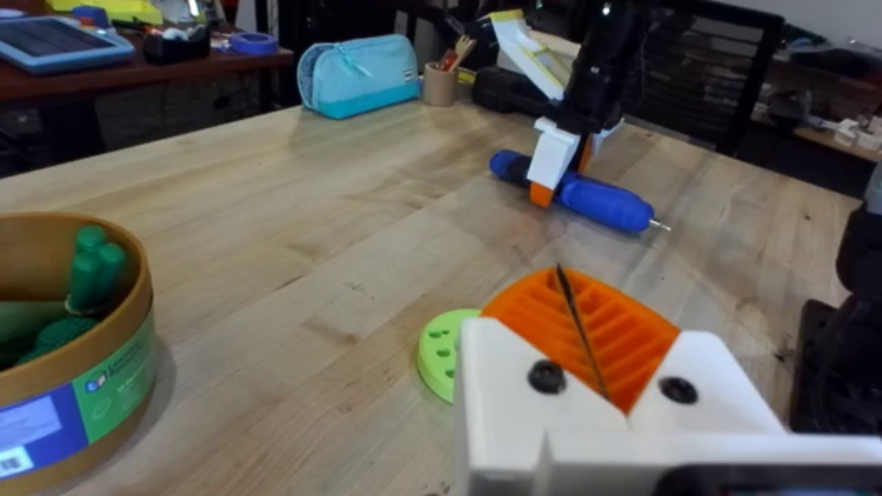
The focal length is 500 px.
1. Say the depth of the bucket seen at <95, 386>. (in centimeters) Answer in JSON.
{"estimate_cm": 24.7}
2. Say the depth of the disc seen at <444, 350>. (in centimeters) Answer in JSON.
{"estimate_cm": 35.3}
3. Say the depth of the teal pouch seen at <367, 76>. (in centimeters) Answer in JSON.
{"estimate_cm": 71.7}
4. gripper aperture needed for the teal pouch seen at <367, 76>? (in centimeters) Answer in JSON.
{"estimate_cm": 10.0}
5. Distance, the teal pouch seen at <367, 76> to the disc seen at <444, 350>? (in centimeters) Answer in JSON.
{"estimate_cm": 49.7}
